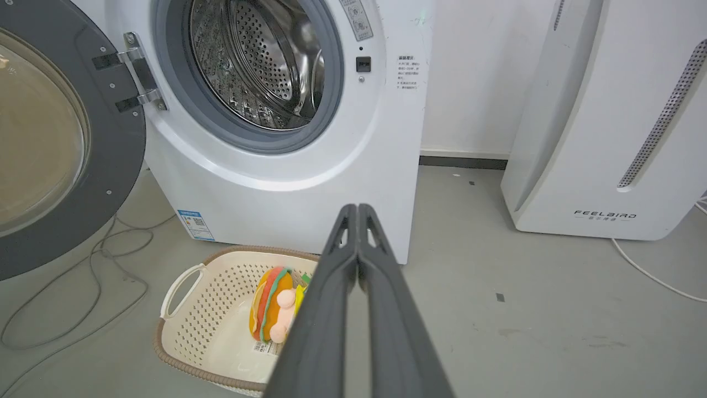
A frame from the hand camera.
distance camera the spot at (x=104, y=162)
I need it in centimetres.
47.0
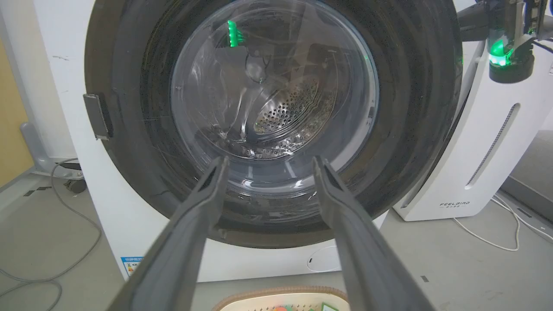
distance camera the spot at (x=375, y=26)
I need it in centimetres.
28.2
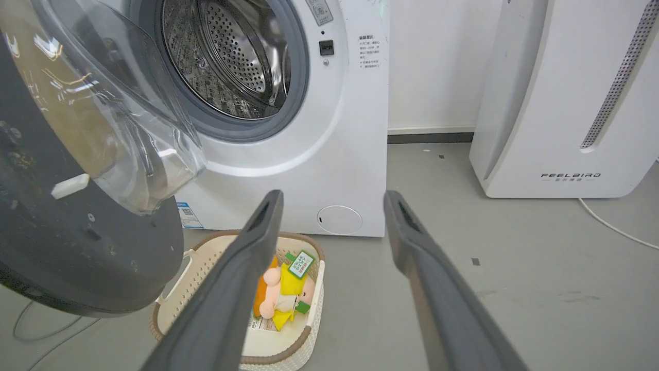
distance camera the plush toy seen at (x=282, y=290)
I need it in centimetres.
50.6
